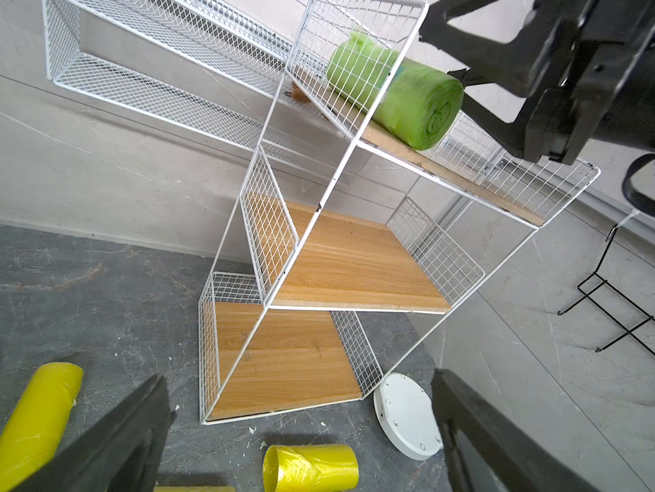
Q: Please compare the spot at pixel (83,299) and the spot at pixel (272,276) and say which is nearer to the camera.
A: the spot at pixel (272,276)
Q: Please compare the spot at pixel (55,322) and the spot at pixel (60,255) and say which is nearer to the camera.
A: the spot at pixel (55,322)
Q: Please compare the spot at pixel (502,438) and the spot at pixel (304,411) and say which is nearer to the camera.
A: the spot at pixel (502,438)
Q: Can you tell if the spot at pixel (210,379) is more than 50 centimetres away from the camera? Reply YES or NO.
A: NO
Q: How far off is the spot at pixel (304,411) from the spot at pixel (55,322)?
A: 39.7 centimetres
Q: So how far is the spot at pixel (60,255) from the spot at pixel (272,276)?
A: 42.3 centimetres
